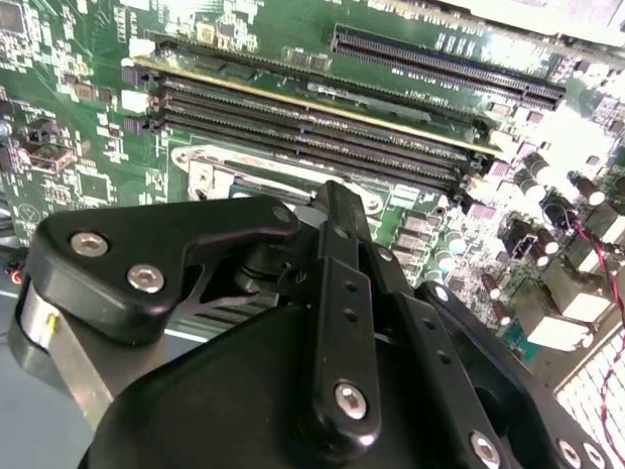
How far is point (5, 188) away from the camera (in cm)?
20.9

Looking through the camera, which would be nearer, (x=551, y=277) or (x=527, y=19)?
(x=527, y=19)

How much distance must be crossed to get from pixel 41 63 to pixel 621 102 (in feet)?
0.788

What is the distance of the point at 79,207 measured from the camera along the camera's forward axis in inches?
8.36

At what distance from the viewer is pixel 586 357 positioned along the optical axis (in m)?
0.191

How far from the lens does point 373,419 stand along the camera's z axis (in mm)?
61

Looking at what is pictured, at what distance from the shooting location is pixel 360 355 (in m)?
0.071

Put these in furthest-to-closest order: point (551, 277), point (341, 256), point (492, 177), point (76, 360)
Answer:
point (551, 277) > point (492, 177) > point (341, 256) > point (76, 360)

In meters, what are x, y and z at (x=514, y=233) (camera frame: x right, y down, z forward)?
(0.097, 0.000, 0.193)

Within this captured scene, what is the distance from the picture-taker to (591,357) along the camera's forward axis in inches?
7.42

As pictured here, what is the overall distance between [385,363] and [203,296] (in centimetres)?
4.6

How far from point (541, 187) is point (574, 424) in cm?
11.4

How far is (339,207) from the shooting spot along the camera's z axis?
136 mm

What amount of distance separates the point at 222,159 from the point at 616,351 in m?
0.196

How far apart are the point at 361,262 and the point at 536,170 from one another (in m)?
0.102

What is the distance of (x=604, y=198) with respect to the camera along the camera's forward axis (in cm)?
18.0

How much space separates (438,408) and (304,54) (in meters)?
0.137

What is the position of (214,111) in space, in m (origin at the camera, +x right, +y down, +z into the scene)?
(-0.042, -0.053, 0.170)

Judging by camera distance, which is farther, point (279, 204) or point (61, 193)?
point (61, 193)

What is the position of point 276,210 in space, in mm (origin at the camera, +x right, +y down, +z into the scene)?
(-10, -7, 112)

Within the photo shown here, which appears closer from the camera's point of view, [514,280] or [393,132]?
[393,132]

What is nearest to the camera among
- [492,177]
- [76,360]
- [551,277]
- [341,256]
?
[76,360]

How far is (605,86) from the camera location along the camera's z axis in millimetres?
154
